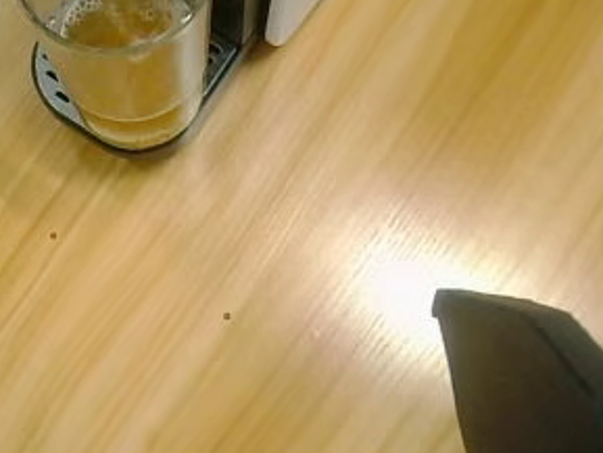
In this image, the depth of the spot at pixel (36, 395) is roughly 28.2 centimeters.
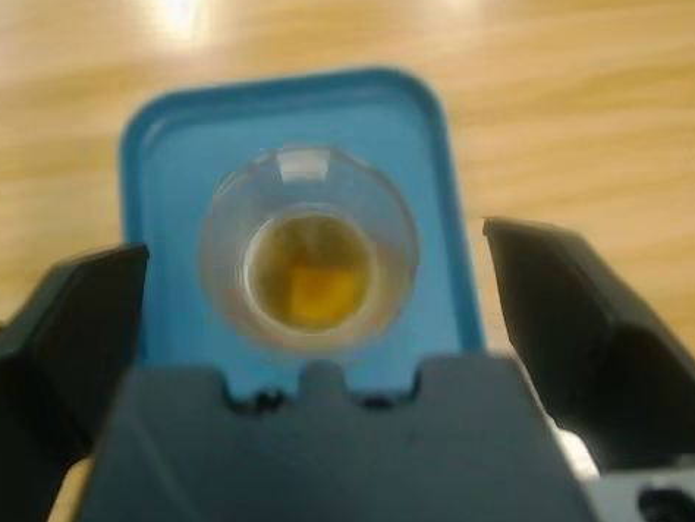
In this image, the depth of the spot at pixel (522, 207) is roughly 23.5 centimeters.
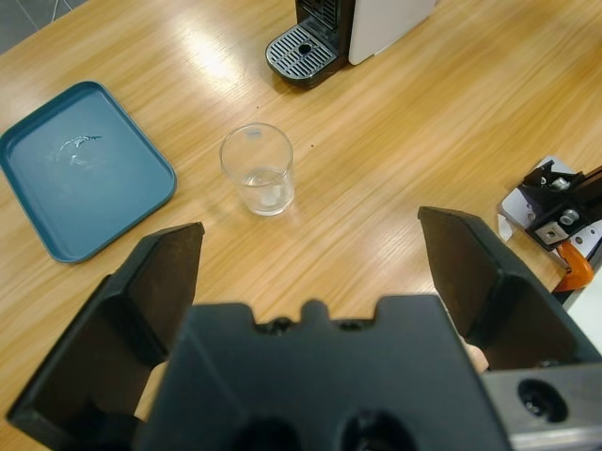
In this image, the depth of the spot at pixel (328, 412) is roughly 4.0 centimeters.
